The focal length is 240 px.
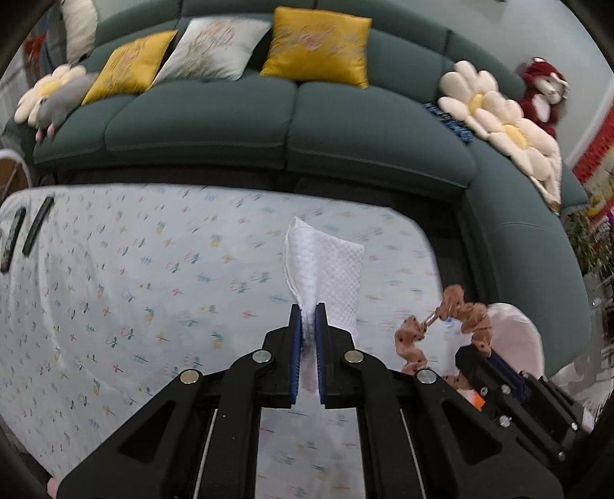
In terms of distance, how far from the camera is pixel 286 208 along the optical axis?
1.165 feet

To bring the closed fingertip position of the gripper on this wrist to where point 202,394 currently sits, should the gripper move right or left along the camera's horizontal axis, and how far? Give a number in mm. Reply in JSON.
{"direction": "left", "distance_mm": 35}

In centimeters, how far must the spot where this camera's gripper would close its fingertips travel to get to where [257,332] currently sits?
15.0

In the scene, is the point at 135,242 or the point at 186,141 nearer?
the point at 135,242

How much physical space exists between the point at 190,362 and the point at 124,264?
6.83 inches

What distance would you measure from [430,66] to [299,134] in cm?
90.0

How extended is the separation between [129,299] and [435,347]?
1.366ft

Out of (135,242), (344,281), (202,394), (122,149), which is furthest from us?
(122,149)

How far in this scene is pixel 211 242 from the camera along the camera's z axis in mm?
307

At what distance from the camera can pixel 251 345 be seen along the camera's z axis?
0.805ft

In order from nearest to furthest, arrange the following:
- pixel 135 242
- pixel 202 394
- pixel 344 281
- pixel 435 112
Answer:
pixel 202 394 → pixel 344 281 → pixel 135 242 → pixel 435 112

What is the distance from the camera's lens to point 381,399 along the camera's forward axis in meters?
0.057

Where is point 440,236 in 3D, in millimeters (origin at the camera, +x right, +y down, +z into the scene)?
(623, -58, 985)

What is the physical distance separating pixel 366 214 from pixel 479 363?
0.981 ft

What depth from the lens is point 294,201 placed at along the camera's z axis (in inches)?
14.35

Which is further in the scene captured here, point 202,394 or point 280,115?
point 280,115

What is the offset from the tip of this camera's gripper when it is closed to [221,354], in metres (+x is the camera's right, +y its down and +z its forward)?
(-0.097, 0.084, 0.103)

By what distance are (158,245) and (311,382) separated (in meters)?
0.283

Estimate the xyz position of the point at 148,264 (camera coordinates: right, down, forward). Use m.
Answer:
(-0.220, 0.021, 0.272)

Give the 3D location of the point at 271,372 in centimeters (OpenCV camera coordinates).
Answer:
(-1.3, 4.4, 7.5)

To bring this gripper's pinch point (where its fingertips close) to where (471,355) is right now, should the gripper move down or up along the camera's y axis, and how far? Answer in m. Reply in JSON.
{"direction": "down", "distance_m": 0.033}

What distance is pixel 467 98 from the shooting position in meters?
0.830

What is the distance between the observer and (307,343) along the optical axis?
11.7 centimetres

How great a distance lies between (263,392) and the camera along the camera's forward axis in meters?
0.066

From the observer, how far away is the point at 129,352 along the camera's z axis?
207mm

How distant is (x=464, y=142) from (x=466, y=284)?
0.606 m

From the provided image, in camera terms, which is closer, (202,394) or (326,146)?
(202,394)
